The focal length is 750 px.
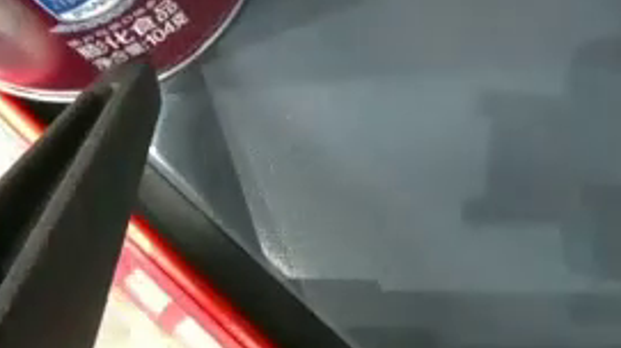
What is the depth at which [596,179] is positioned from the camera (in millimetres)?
133

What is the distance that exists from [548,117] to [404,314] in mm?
44

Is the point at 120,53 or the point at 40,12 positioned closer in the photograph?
the point at 40,12

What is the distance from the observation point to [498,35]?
0.454 ft

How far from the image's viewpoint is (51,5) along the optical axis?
102 millimetres

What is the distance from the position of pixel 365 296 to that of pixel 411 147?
0.028 meters

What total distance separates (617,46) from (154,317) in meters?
0.101

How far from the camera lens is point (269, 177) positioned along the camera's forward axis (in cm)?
13.8

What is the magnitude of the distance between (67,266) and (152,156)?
5.3 centimetres

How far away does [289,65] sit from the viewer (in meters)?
0.141

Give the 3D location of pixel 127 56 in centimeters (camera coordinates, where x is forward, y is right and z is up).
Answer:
(12.6, -3.0, 2.0)

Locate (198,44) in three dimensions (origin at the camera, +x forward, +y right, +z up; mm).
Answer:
(138, -20, 24)

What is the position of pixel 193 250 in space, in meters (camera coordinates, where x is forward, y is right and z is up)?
(0.142, -0.021, -0.014)

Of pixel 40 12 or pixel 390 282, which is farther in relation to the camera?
pixel 390 282

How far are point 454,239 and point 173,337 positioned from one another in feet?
0.181

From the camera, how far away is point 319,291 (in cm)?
13.4

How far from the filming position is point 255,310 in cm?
14.0

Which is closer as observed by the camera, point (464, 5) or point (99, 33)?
point (99, 33)

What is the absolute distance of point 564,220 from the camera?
13.2cm

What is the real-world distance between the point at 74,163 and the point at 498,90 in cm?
7.7

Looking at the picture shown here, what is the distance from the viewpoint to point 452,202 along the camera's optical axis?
134 mm
